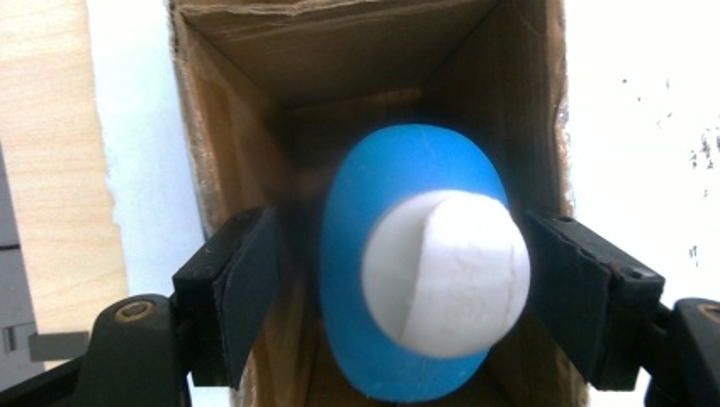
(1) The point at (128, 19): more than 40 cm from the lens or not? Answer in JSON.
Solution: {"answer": false}
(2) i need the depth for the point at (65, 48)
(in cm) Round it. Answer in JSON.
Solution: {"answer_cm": 25}
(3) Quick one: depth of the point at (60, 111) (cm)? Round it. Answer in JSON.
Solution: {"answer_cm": 26}
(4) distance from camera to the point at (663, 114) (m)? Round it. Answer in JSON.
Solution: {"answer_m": 0.26}
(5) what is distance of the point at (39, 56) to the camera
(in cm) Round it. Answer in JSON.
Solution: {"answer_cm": 25}
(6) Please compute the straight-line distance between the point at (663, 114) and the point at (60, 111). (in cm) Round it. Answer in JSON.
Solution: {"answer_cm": 43}
